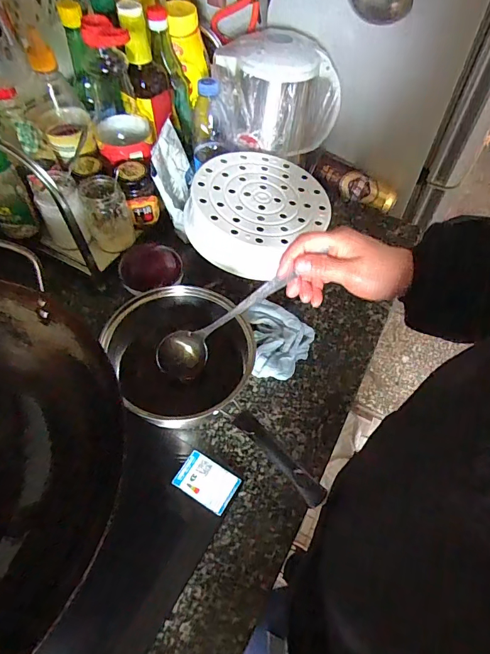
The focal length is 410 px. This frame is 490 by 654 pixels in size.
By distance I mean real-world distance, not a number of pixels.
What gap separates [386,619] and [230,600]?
0.268 m

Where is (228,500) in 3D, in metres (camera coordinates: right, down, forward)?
(-0.019, 0.202, 0.473)

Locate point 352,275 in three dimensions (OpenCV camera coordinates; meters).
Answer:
(0.101, -0.048, 0.381)

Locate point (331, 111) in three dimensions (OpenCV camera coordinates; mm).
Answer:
(154, -383, 722)

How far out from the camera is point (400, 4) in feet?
1.923

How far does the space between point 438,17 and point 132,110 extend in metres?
0.855

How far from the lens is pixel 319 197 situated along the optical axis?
0.646 m

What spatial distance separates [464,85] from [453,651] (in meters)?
0.776

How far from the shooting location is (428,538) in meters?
0.206

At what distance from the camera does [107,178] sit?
0.595m

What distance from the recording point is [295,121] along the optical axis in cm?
67.6

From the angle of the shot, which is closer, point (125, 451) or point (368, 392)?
point (125, 451)

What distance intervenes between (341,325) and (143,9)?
54.1 cm

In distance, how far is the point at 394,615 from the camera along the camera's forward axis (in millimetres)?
208

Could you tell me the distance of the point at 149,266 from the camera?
0.601 meters

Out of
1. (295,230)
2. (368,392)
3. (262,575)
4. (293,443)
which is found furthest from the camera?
(368,392)

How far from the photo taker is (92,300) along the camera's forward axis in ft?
2.049

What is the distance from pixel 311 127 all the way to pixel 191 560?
2.301 ft

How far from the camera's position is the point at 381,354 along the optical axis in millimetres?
1531

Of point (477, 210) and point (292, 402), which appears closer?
point (292, 402)

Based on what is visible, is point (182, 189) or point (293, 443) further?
point (182, 189)

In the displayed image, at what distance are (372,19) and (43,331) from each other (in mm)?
648

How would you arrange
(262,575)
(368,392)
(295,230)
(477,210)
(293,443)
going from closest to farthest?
(262,575) → (293,443) → (295,230) → (368,392) → (477,210)
